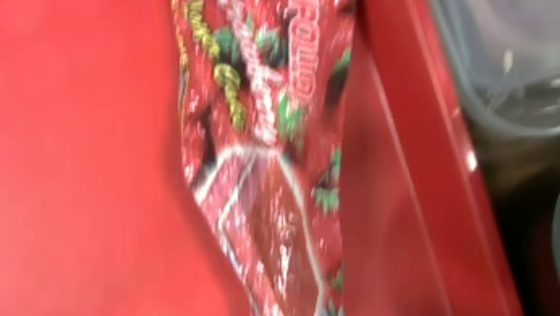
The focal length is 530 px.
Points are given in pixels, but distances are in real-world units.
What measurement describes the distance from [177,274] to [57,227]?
0.119ft

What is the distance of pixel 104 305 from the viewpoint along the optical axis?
0.148 m

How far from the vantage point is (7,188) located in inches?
5.93

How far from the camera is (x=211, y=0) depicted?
0.153m

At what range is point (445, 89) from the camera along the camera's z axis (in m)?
0.146

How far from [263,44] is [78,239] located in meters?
0.076

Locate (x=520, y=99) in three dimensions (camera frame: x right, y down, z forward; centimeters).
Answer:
(7.2, -1.7, 15.6)

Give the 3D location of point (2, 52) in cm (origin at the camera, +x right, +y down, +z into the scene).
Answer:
(-7.9, -3.0, 15.5)

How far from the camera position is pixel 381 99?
155 mm

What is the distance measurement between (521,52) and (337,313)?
0.096 m

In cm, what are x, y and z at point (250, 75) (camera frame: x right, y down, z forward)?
(-0.8, -2.3, 14.9)

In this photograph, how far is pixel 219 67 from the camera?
0.490 ft

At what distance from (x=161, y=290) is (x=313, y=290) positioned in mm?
44

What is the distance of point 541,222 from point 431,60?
0.053m

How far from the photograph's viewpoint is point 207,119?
0.147 metres

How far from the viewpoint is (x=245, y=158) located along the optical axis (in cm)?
14.5

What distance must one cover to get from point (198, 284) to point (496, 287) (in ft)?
0.272

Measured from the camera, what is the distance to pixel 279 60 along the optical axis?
0.150 m
